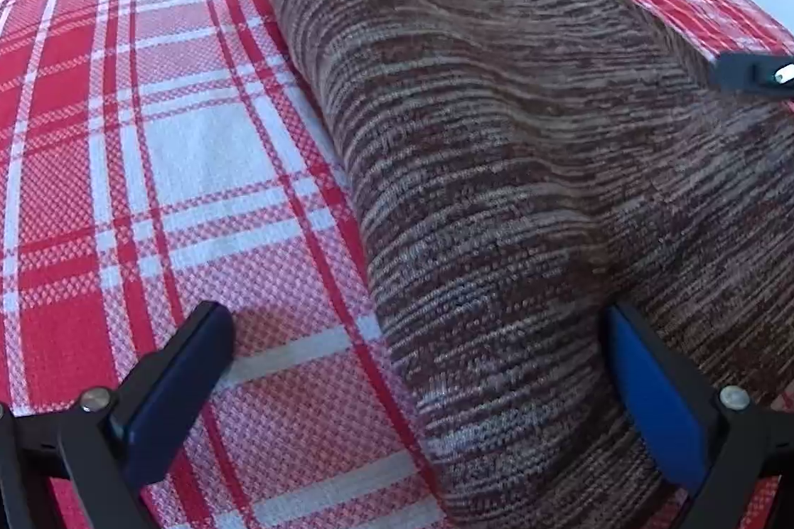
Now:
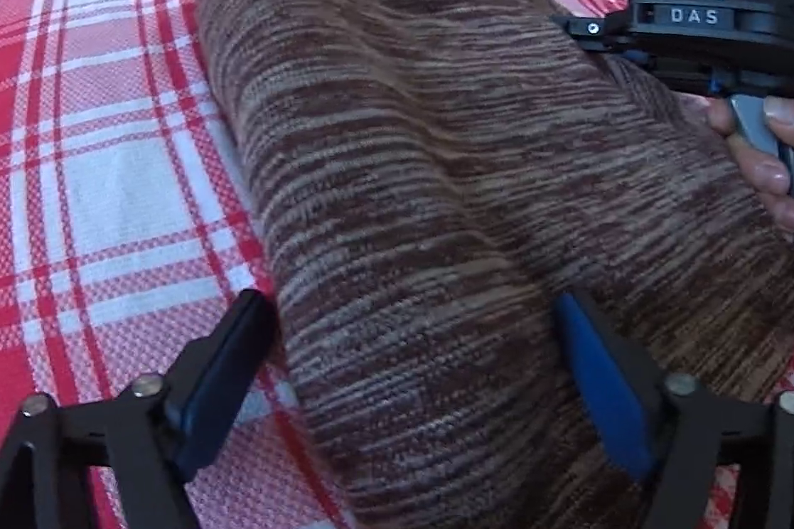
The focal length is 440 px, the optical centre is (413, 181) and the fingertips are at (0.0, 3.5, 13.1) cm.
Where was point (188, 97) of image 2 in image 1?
[265, 68]
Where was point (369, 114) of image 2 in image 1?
[440, 61]
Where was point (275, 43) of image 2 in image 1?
[351, 7]
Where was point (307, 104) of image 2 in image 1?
[384, 54]
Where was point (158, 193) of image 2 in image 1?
[240, 149]
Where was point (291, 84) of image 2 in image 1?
[368, 39]
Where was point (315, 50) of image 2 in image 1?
[388, 12]
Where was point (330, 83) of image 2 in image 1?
[404, 37]
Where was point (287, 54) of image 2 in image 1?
[363, 15]
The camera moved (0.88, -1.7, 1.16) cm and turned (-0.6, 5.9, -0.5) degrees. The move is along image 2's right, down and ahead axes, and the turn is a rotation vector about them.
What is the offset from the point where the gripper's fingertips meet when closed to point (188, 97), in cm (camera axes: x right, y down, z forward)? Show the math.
Same point in image 1: (265, 68)
Lens distortion: noticeable, but triangulation still works here
With the camera's turn undone = (265, 68) rotated by (0.6, -5.9, 0.5) degrees = (213, 57)
Disparity in y = 57 - 97 = -40 px
Pixels from centre = 57 - 181 = -124 px
Depth = (focal length * move down - pixels from centre * move ahead) / disparity = (440 * (-1.7) - (-124) * 1.16) / (-40) = (-748 - (-143.84)) / (-40) = -604.16 / (-40) = 15.1 cm
Right of the camera ~ -8.6 cm
Down from the camera ~ -3.2 cm
From the fingertips = (right, down, depth) - fingertips = (-8.6, -3.2, 15.1) - (0.0, 3.5, 13.1) = (-8.6, -6.7, 2.0) cm
Would the fingertips close on that exact spot? no
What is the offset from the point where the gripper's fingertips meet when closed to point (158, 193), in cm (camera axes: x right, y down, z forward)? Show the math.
Same point in image 1: (240, 149)
Lens distortion: too large to triangulate
Depth by eye ~ 12.8 cm
Right of the camera ~ -8.4 cm
Down from the camera ~ 0.4 cm
From the fingertips = (right, down, depth) - fingertips = (-8.4, 0.4, 12.8) - (0.0, 3.5, 13.1) = (-8.4, -3.1, -0.3) cm
Would the fingertips close on that exact spot? no
